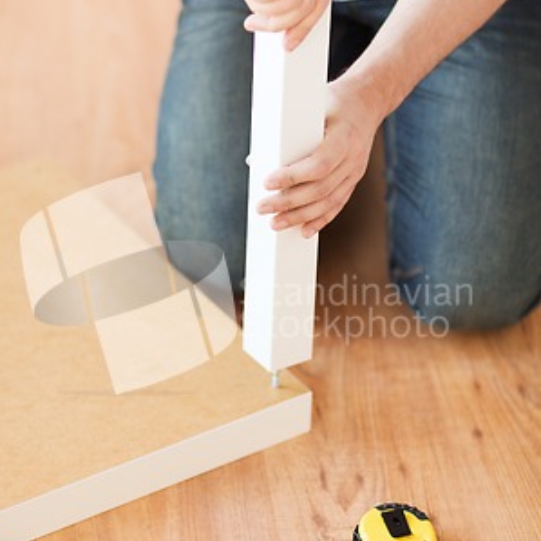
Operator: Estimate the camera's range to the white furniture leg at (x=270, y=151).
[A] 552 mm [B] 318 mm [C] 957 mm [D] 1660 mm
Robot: D
